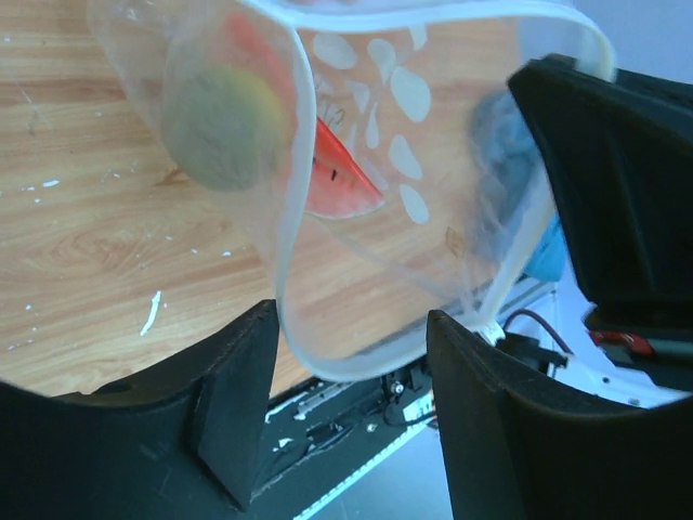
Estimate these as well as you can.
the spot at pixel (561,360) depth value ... 39.7 cm
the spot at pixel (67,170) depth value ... 26.8 cm
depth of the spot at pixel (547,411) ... 6.1 cm
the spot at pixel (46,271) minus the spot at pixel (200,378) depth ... 18.3 cm
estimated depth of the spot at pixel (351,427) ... 44.4 cm
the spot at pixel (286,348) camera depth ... 38.7 cm
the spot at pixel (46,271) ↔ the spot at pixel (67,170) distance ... 6.6 cm
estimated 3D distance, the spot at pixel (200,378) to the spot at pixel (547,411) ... 6.2 cm
